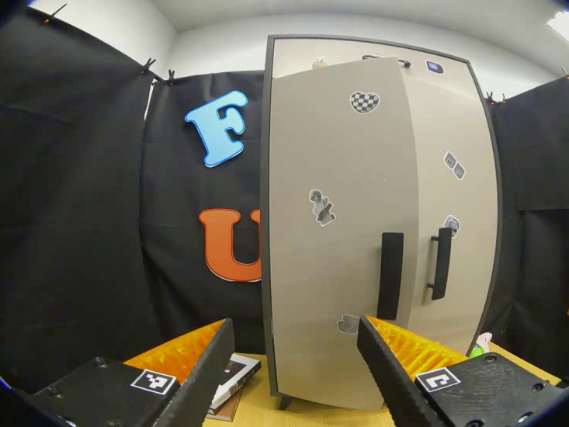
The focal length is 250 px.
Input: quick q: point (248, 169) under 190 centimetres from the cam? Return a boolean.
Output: true
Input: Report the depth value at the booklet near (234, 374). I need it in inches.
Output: I'd estimate 22 inches.
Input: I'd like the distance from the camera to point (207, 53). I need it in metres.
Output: It's roughly 1.18 metres from the lens.
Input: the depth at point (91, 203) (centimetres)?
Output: About 64 centimetres.
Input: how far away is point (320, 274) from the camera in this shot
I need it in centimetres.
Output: The camera is 38 centimetres from point (320, 274).
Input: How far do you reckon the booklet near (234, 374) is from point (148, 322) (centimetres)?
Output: Close to 52 centimetres.
